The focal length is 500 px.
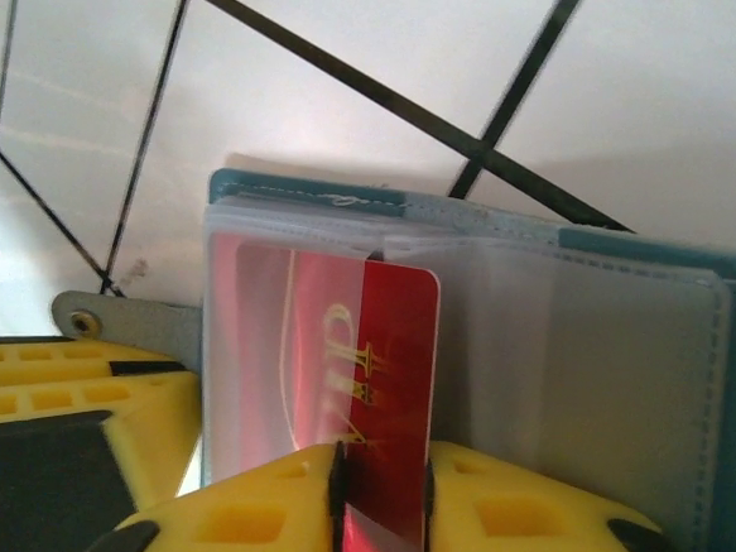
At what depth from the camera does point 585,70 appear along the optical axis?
3.31 inches

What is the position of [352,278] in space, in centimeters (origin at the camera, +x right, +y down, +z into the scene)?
(-0.3, 0.0, 8.8)

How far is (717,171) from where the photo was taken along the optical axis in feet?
0.247

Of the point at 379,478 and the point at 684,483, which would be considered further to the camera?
the point at 379,478

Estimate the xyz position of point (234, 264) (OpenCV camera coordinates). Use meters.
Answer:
(-0.030, -0.002, 0.110)

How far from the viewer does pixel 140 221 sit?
160 mm

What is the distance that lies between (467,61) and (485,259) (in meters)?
0.041

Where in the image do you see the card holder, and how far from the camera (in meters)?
[634, 356], 0.067 meters

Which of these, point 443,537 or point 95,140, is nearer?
point 443,537

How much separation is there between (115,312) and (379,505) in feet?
0.357

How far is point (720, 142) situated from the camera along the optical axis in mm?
75

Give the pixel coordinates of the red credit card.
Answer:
(398,356)

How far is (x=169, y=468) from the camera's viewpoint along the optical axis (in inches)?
4.96

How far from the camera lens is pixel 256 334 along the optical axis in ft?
0.355

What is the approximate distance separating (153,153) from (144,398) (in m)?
0.075

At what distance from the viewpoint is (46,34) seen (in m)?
0.183

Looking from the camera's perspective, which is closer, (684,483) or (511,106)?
(684,483)

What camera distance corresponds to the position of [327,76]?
4.49 inches
